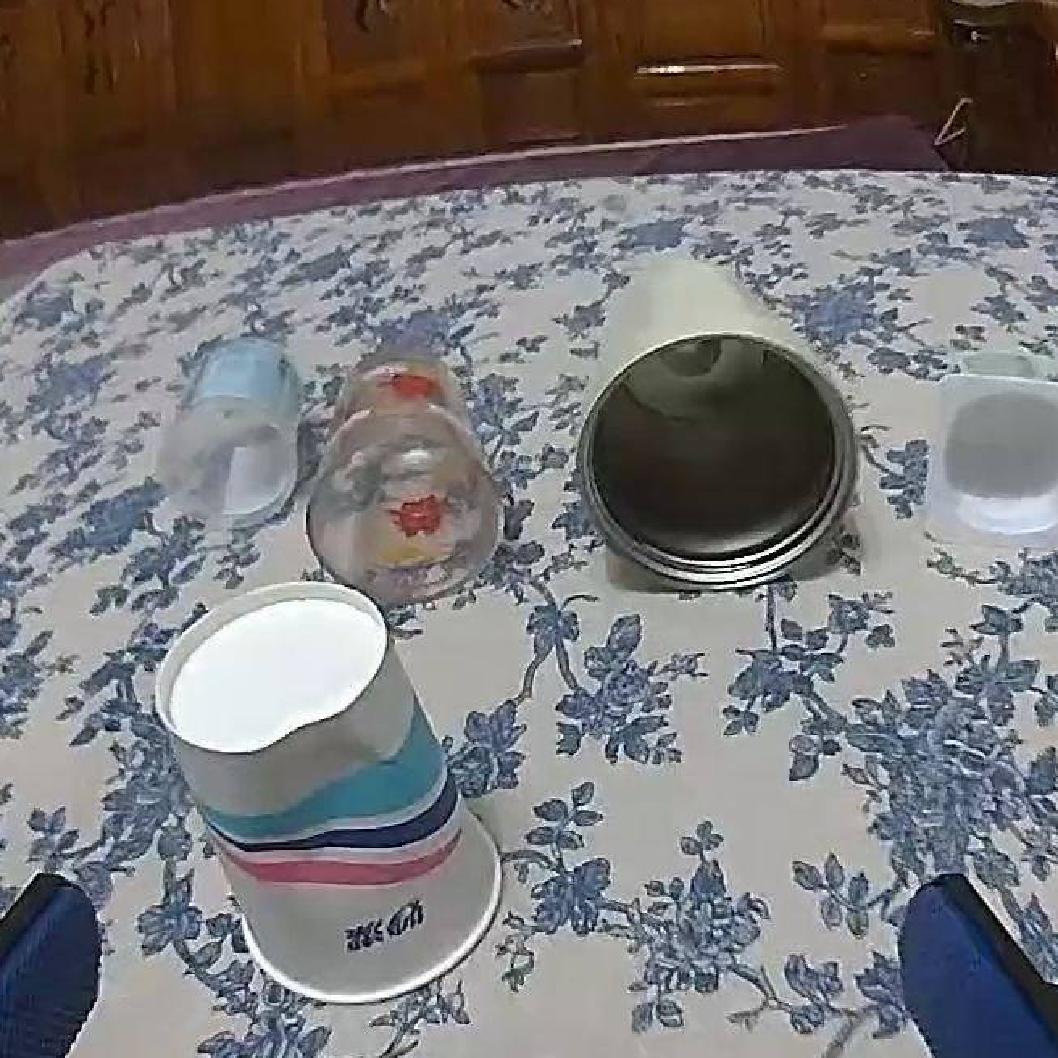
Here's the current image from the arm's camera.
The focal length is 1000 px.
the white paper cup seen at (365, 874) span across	5.4 cm
